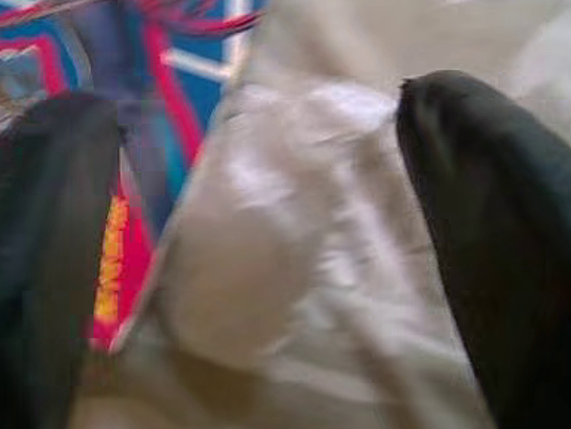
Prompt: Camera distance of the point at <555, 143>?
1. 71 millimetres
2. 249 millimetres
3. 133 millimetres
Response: 1

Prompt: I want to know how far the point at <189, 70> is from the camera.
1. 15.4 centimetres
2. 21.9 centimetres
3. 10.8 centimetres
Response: 1

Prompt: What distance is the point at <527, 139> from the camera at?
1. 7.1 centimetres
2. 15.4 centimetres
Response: 1

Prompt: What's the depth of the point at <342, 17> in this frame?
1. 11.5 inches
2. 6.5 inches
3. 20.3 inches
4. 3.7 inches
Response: 2

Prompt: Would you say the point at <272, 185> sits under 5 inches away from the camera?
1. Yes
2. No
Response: 2

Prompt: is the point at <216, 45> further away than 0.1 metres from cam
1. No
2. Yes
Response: 2

